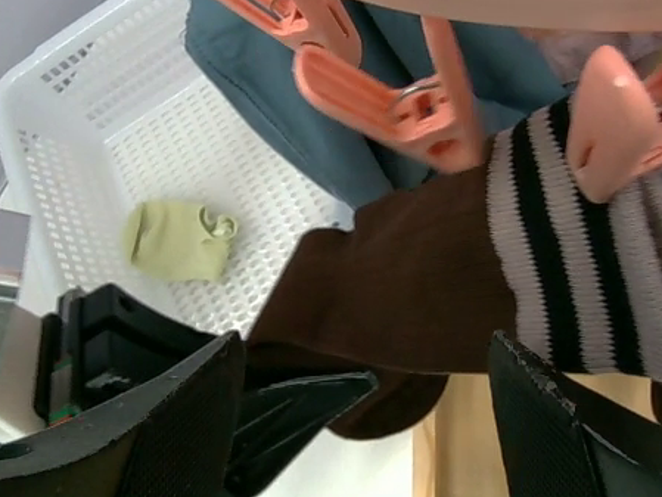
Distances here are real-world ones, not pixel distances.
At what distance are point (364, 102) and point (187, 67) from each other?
50.8 centimetres

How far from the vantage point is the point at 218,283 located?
21.14 inches

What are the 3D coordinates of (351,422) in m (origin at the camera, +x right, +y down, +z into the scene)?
(0.010, 0.082, 0.272)

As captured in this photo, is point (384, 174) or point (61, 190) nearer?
point (384, 174)

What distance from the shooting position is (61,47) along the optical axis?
21.53 inches

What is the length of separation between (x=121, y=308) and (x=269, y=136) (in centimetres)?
13.1

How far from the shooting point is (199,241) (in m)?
0.526

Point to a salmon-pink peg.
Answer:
(608,126)

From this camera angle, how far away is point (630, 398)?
412mm

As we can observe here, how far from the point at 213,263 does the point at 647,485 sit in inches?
18.96

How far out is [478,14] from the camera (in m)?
0.092

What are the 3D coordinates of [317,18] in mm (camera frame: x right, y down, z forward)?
(-3, -63, 161)

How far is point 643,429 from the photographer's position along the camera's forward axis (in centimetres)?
8.2

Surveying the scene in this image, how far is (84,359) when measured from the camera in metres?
0.203

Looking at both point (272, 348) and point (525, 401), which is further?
point (272, 348)

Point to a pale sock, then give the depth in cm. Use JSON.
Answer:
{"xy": [180, 236], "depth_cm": 53.7}

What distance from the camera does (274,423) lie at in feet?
0.803

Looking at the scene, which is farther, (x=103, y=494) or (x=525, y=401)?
(x=525, y=401)

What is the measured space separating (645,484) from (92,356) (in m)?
0.183
